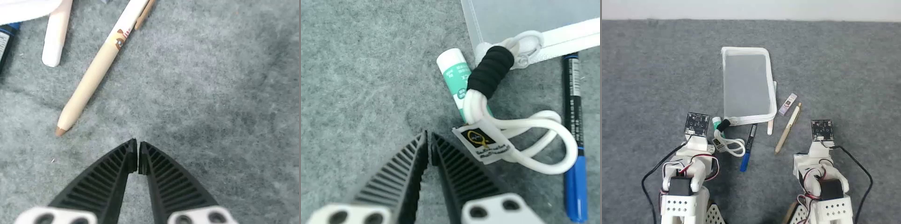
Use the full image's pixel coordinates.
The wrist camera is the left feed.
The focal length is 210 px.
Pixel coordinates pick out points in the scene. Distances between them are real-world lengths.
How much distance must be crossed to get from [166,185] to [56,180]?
0.336 ft

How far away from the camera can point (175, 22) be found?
155 mm

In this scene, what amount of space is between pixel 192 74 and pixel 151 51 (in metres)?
0.035

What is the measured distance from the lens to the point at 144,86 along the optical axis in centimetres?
15.5

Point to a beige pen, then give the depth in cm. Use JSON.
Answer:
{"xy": [93, 70], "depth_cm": 15.1}

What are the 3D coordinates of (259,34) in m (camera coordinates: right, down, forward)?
(0.074, -0.054, 0.147)

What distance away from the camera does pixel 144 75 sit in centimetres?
15.6

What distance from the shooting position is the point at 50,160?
15.9 centimetres

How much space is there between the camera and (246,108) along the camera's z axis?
0.146 m

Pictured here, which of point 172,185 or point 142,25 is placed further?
point 142,25

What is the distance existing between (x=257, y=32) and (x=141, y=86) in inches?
3.53

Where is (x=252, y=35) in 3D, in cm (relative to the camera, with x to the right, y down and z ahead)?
(6.9, -5.3, 14.8)

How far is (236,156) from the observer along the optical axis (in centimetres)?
14.5

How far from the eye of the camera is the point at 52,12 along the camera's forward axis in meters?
0.157

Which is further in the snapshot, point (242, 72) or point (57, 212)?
point (242, 72)

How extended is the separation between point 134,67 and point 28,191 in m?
0.123

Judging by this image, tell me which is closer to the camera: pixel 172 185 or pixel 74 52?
pixel 172 185

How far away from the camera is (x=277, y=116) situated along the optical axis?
144mm
